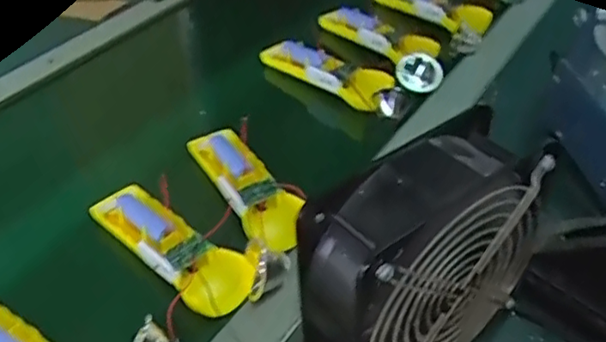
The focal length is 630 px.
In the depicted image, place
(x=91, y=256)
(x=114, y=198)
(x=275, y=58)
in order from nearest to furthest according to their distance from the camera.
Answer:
(x=114, y=198) → (x=91, y=256) → (x=275, y=58)

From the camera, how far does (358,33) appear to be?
591 millimetres

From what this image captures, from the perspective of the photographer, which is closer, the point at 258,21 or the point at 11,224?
the point at 11,224

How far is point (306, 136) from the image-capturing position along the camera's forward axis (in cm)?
62.6

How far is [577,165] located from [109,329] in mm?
403

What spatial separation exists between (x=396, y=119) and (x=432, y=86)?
0.147 feet

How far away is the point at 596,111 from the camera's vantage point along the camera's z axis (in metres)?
0.395

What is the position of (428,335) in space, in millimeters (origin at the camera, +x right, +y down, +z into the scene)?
(71, 92, 351)

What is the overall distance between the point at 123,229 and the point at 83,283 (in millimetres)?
103

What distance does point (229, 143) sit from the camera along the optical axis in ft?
1.689

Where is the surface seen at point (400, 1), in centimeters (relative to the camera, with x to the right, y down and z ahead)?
(9.8, -17.0, 62.8)

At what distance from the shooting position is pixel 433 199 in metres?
0.304

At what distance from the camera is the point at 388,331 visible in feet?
1.049

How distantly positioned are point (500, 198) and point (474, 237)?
0.087 ft

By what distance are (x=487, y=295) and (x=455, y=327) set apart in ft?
0.090

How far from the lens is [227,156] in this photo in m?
0.506

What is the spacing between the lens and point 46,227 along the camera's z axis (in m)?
0.546

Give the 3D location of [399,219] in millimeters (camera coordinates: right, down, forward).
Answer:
(46, 23, 300)

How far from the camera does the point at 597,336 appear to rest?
1.292 feet

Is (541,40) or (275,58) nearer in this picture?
(541,40)

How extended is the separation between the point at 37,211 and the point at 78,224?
39mm

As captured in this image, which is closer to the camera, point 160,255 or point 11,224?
point 160,255

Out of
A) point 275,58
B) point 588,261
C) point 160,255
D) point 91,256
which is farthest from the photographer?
point 275,58
